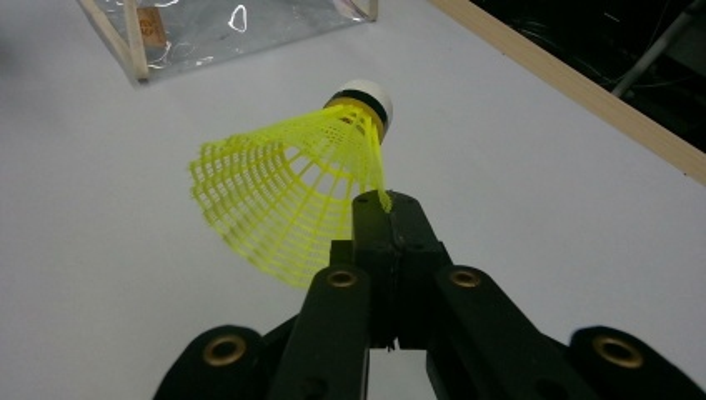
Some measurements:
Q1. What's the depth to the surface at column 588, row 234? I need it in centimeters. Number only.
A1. 26.2

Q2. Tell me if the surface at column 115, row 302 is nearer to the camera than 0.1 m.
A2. No.

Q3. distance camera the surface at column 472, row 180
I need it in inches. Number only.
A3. 10.9

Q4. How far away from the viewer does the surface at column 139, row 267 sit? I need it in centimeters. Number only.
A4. 20.6

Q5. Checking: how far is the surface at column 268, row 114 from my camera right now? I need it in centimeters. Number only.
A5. 29.1

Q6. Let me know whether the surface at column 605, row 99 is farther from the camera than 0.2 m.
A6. Yes.

